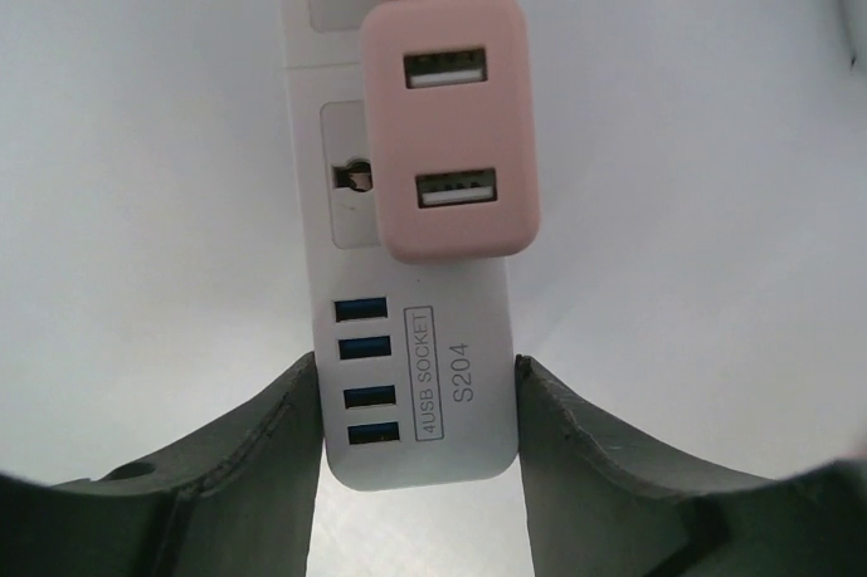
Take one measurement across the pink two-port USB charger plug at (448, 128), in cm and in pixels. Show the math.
Actual size ~ 3.0 cm
Edge pixels: (368, 134), (532, 122)
Size in pixels = sqrt((532 - 368)**2 + (134 - 122)**2) = 164 px
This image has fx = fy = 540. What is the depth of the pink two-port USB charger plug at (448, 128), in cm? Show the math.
Distance from the camera = focal length * actual size / size in pixels = 540 * 3.0 / 164 = 9.9 cm
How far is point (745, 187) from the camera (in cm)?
16.6
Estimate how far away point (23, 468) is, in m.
0.17
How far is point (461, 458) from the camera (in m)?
0.13
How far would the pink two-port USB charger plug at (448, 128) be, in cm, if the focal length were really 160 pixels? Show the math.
Distance from the camera = focal length * actual size / size in pixels = 160 * 3.0 / 164 = 2.9 cm
